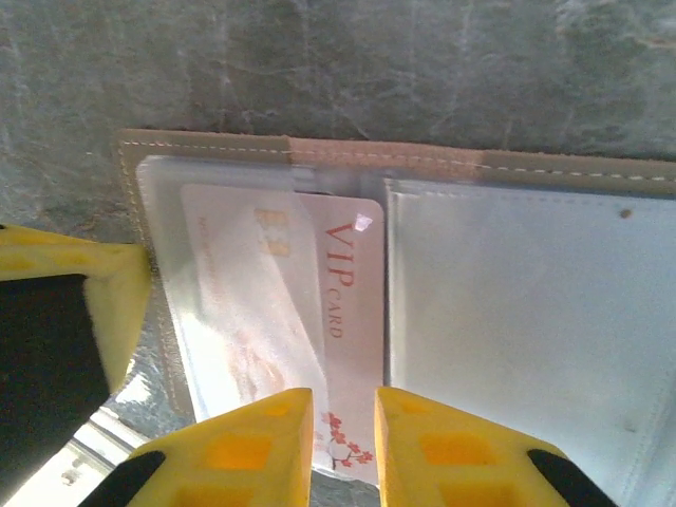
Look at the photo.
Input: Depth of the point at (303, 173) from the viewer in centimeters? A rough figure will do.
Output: 10 cm
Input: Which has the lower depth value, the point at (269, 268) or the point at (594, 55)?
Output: the point at (594, 55)
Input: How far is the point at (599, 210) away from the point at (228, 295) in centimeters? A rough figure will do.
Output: 9 cm
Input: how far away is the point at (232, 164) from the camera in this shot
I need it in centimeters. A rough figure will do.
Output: 11 cm
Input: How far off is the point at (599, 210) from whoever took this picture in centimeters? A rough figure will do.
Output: 8 cm
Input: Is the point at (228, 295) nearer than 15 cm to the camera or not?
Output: yes
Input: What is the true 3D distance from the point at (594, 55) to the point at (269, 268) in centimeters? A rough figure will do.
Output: 8 cm
